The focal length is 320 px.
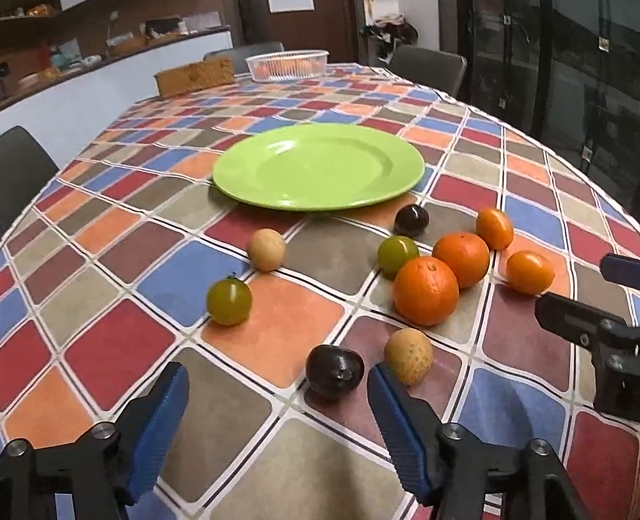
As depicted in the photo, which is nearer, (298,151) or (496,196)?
(496,196)

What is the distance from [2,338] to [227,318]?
0.225m

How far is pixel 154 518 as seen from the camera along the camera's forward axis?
9.8cm

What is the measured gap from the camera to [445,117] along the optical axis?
20.71 inches

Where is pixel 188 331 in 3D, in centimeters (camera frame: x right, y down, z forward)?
(-8.1, 4.4, 18.5)

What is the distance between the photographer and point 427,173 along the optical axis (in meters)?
0.336

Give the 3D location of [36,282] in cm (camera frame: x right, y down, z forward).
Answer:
(-28.0, 1.6, 22.9)

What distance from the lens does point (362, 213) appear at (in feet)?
0.900

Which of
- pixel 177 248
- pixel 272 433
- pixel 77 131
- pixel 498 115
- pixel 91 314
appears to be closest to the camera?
pixel 272 433

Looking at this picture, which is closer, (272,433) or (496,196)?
(272,433)

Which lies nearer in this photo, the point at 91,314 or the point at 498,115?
the point at 91,314

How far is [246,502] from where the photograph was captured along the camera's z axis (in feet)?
0.363

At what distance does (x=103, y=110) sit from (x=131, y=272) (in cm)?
200.8

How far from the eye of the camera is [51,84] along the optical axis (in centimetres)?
96.9

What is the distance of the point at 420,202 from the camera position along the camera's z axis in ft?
0.953

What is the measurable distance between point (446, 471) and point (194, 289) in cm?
19.6

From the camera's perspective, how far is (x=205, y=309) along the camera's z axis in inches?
7.84

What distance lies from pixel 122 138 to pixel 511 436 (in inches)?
30.53

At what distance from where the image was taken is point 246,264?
23.2 centimetres

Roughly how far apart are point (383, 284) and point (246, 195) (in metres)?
0.141

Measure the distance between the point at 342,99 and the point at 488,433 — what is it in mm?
641

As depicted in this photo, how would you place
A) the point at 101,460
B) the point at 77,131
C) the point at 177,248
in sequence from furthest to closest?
1. the point at 77,131
2. the point at 177,248
3. the point at 101,460

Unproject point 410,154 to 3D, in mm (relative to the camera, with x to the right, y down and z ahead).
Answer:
(101, -115, 332)
